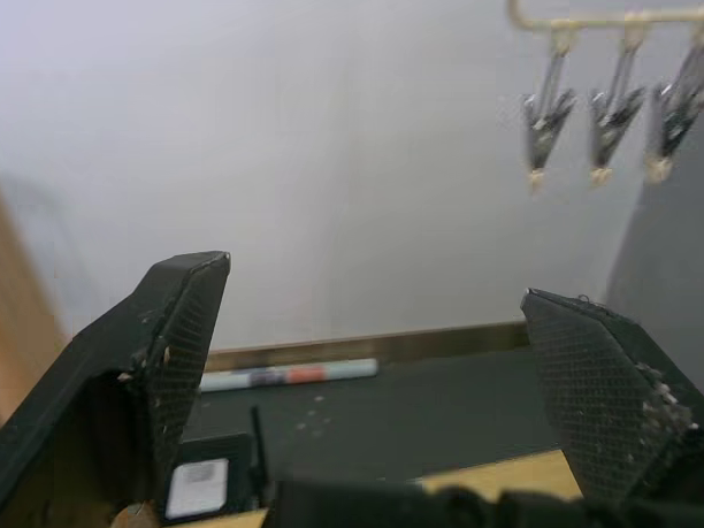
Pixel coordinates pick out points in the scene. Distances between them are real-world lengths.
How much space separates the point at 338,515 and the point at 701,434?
51 mm

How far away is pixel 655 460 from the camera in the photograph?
0.210ft

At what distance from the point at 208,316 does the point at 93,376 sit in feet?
0.096

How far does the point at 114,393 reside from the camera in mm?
62

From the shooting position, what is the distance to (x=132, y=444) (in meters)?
0.065

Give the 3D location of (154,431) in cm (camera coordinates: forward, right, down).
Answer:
(6.7, -2.9, 2.5)

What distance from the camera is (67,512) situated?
6.2 cm

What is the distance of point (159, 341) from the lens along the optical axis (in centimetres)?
6.6

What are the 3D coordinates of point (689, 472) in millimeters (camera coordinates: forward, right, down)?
(63, 47, 29)

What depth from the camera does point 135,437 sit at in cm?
6.5

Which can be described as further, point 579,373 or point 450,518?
point 579,373

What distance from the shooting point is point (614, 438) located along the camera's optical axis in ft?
0.234

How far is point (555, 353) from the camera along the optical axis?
0.298 ft

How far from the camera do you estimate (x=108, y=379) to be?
6.1cm

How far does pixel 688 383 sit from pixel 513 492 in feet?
0.115

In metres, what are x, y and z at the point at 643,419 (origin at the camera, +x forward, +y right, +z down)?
(0.066, 0.043, 0.023)

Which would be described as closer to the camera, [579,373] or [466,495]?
[466,495]

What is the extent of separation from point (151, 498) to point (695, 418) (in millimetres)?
82

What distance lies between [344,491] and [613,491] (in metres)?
0.046
